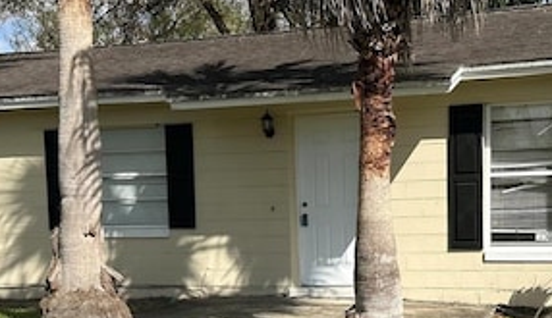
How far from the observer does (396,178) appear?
908 centimetres

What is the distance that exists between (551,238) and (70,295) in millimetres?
5157

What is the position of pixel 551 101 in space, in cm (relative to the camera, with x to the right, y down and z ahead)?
(295, -63, 859)

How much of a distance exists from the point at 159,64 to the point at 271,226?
132 inches

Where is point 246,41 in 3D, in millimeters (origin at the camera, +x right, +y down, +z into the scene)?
(-477, -1857, 12274)

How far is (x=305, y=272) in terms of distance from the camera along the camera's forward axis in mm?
9641

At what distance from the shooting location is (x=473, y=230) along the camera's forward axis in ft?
28.9

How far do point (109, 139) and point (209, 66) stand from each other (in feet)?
5.92

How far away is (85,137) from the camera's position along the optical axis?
7928 millimetres

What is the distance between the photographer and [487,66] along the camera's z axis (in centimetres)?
829

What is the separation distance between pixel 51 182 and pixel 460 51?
5.41 m

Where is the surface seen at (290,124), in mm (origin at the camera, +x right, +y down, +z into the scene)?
(169, -426, 9542)

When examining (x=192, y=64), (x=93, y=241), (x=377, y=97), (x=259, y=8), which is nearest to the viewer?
(x=377, y=97)

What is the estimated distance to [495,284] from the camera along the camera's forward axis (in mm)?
8842

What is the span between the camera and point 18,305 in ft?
33.2

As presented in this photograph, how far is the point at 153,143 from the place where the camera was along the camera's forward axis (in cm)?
1007

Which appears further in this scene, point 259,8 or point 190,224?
point 259,8

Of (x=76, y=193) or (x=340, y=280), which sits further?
(x=340, y=280)

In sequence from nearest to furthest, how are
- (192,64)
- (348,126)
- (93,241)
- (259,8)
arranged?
(93,241), (348,126), (192,64), (259,8)

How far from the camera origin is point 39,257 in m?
10.4

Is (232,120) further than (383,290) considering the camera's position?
Yes

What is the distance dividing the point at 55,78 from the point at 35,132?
1.13 meters

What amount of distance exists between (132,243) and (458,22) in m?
5.06
